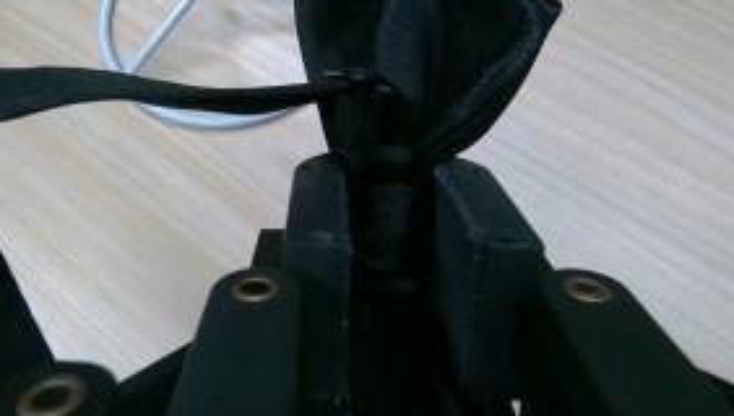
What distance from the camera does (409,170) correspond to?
0.10 meters

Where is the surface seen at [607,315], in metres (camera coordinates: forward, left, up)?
(0.069, -0.028, -0.012)

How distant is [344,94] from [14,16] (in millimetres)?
275

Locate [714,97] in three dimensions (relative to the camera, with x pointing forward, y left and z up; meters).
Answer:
(0.261, -0.157, 0.051)

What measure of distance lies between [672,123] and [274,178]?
0.18m

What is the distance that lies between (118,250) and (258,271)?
19.4 cm

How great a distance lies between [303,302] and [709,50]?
0.27 meters

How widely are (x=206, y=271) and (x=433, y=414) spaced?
6.69 inches

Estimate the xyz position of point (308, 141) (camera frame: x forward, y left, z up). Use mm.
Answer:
(258, 27, 31)

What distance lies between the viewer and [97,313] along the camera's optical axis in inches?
9.32

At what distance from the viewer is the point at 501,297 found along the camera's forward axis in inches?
3.03

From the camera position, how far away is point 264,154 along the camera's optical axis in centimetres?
25.6

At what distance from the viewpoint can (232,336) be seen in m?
0.06

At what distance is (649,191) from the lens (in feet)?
0.82

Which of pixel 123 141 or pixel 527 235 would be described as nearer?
pixel 527 235

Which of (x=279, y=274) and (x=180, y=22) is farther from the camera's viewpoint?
(x=180, y=22)

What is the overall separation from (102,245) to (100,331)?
0.04 meters

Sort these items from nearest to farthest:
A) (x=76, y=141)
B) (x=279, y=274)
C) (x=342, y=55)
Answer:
(x=279, y=274) < (x=342, y=55) < (x=76, y=141)

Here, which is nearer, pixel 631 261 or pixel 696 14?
pixel 631 261

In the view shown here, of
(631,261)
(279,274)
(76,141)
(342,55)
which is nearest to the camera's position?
(279,274)

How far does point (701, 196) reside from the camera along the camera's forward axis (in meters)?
0.25

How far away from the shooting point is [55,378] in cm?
6.0

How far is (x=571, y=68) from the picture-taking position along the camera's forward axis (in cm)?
26.7
